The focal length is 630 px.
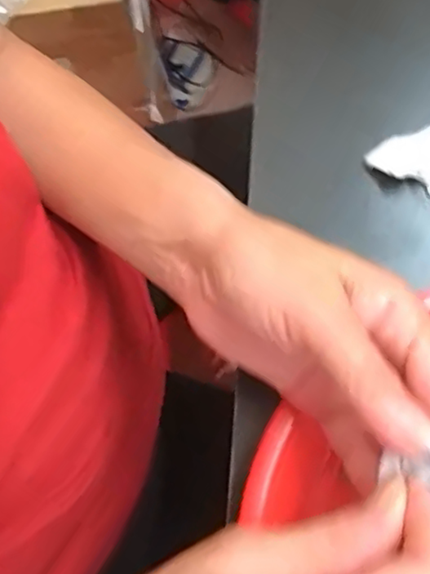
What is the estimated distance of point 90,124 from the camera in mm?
332

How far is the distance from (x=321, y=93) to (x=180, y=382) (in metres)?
0.492

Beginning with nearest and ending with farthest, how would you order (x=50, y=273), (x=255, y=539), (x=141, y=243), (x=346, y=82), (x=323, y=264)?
(x=255, y=539)
(x=323, y=264)
(x=141, y=243)
(x=50, y=273)
(x=346, y=82)

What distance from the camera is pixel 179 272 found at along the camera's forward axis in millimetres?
271

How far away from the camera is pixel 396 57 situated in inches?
29.59

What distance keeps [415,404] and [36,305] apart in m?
0.183

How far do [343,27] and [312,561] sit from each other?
2.335ft

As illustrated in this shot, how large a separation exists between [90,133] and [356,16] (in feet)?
1.782

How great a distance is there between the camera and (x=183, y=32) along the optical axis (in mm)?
1236

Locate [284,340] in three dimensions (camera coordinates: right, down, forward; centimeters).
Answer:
(2.6, 1.9, 23.3)

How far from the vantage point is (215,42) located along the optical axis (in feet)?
3.979

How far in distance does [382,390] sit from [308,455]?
0.071 metres

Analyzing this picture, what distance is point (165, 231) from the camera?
10.99 inches

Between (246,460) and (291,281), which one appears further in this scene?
(246,460)

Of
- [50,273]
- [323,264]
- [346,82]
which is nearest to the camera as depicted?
[323,264]

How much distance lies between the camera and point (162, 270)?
0.282 metres

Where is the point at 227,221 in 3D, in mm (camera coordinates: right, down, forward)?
(5, -28, 261)

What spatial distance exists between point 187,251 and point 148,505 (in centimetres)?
27.4

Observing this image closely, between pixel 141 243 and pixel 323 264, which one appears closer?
pixel 323 264

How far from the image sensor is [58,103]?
0.341 m

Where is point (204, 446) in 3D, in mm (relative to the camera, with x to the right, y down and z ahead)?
(-7, 117, 509)

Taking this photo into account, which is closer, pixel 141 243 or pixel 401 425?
pixel 401 425

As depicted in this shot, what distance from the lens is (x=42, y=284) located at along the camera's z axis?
320 mm
